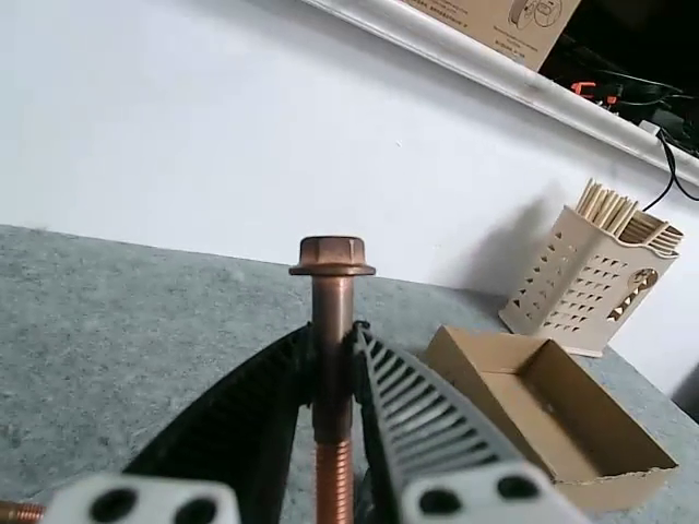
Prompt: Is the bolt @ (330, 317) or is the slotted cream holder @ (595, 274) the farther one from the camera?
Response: slotted cream holder

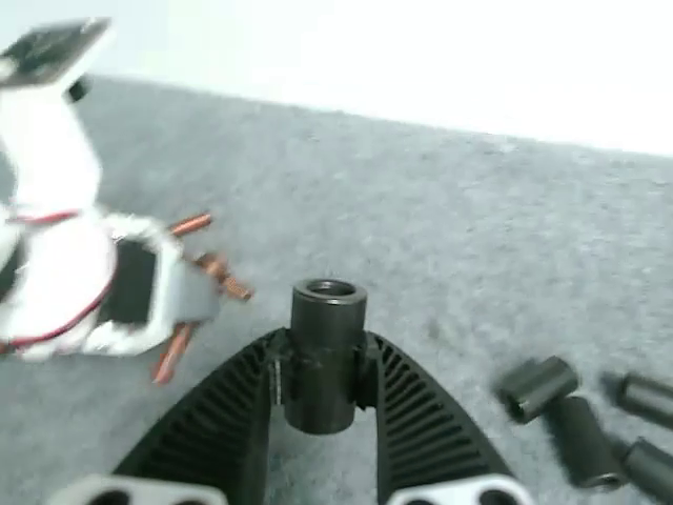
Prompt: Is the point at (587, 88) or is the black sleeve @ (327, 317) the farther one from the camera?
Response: point at (587, 88)

